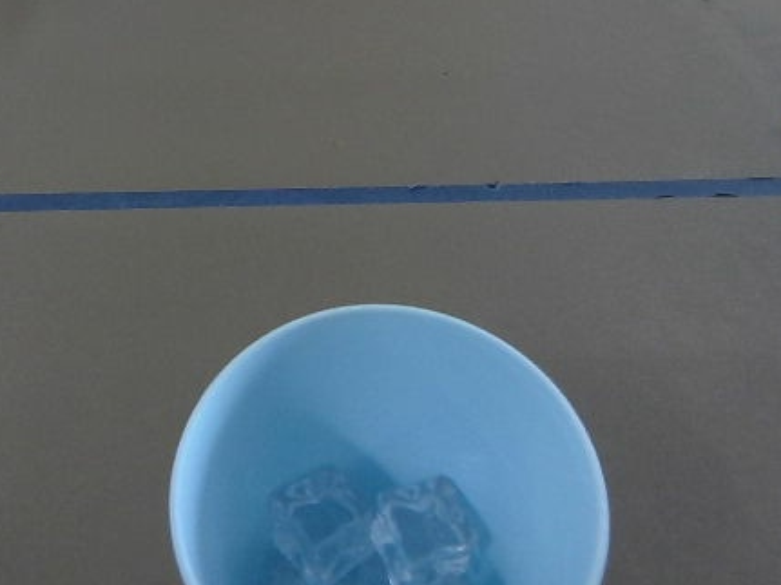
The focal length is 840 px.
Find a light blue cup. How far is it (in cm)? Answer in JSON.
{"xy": [401, 393], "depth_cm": 19.7}
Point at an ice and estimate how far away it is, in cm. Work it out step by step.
Position in the image: (319, 518)
Endpoints: (282, 553), (359, 502)
Size in the image = √((359 − 282)² + (553 − 502)²) = 92 px
True size ≈ 2.2 cm
Distance from the camera = focal length × true size / size in the image = 840 × 2.2 / 92 = 20.1 cm
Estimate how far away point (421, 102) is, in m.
0.38
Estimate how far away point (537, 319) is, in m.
0.28
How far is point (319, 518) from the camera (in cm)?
20.1
